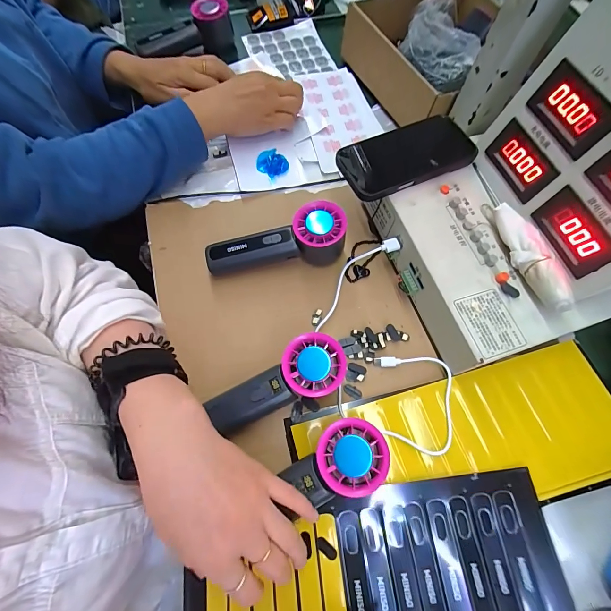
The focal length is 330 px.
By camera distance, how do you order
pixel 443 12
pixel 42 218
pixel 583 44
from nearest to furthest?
pixel 583 44, pixel 42 218, pixel 443 12

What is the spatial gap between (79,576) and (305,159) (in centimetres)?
46.8

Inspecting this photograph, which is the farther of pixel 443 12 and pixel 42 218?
pixel 443 12

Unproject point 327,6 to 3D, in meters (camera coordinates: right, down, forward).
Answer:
(0.040, -0.531, 0.588)

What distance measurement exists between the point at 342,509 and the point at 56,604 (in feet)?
0.660

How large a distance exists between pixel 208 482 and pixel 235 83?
447 mm

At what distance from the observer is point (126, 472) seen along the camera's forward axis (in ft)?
0.846

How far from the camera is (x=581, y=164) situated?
28.9 cm

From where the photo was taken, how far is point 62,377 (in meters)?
0.242

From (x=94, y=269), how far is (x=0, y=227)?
0.079 meters

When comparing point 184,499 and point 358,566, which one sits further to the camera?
point 358,566

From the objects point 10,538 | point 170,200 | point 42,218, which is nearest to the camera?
point 10,538

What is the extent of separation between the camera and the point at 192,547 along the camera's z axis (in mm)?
208

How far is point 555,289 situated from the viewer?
0.318 m

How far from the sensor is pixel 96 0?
79.7 centimetres

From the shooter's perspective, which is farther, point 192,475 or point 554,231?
point 554,231

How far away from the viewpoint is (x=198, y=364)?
44.8cm

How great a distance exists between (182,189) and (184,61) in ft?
0.621

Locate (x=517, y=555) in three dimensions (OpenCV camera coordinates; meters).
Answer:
(0.178, 0.209, 0.277)

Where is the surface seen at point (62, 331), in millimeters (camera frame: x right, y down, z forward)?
(-197, 21, 268)

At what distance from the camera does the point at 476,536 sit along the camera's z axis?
0.925 ft

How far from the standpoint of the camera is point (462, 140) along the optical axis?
0.423m

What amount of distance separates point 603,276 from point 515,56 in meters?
0.239
